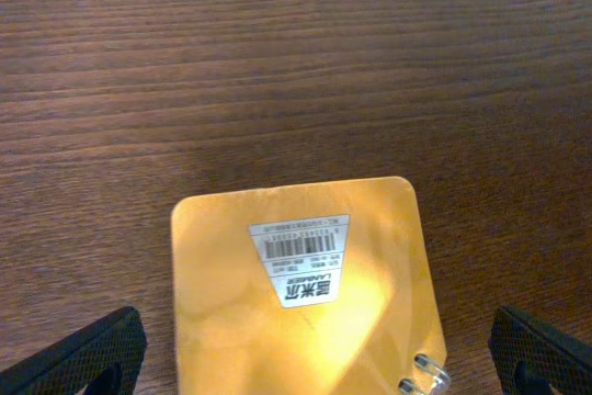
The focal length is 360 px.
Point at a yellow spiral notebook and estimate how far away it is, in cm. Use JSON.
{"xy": [307, 319], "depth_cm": 10.6}
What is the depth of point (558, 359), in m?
0.070
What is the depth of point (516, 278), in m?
0.133
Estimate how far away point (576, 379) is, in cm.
6.6
